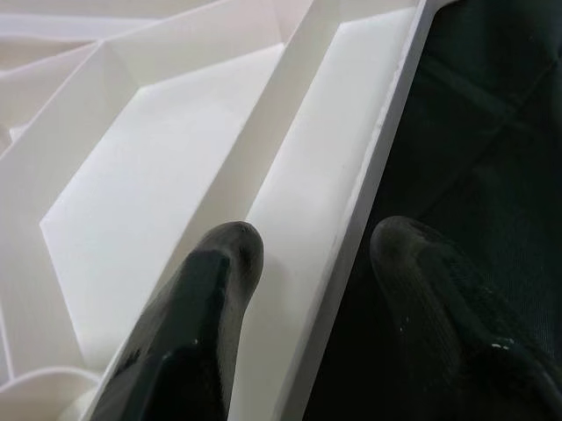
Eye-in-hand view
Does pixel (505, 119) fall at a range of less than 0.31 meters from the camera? yes
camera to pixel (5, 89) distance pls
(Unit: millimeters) ~226 millimeters
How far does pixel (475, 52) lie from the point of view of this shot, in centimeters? ~17.5 centimeters
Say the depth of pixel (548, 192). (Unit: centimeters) ~13.1 centimeters
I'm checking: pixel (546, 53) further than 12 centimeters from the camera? yes
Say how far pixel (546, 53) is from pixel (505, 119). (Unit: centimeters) ~4.4 centimeters
